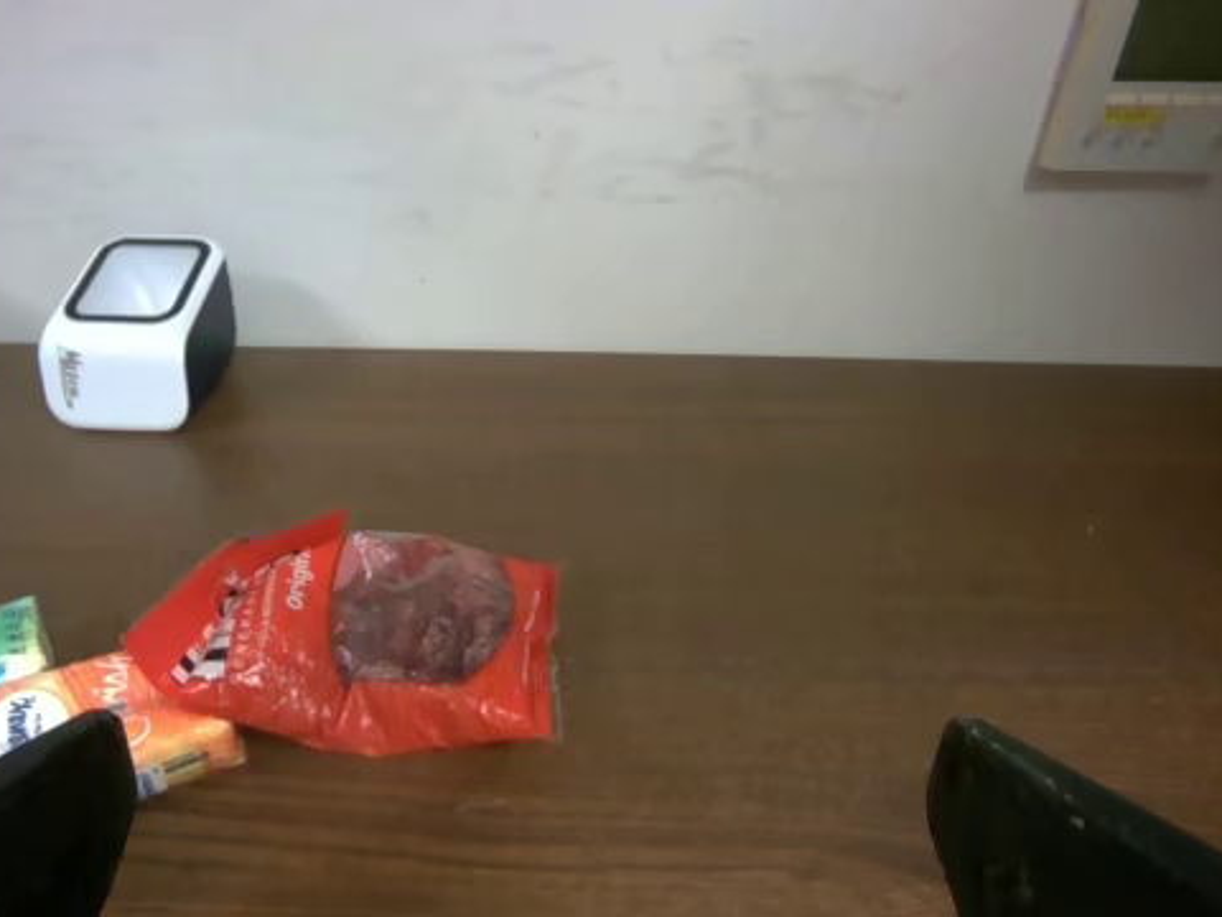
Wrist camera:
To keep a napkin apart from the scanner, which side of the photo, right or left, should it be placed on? right
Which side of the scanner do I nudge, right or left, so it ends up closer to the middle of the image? left
